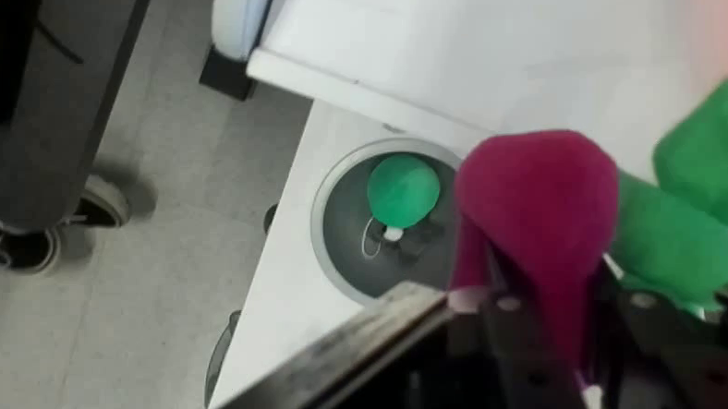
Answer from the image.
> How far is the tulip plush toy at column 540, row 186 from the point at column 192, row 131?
~0.971 metres
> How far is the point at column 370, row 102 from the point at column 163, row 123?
~0.907 metres
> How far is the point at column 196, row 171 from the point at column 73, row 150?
~0.746 metres
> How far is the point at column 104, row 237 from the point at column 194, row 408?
~0.324 metres
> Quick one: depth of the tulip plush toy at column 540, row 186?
~0.141 metres
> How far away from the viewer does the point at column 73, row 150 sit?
~0.338 metres
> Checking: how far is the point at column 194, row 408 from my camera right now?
~1.175 metres
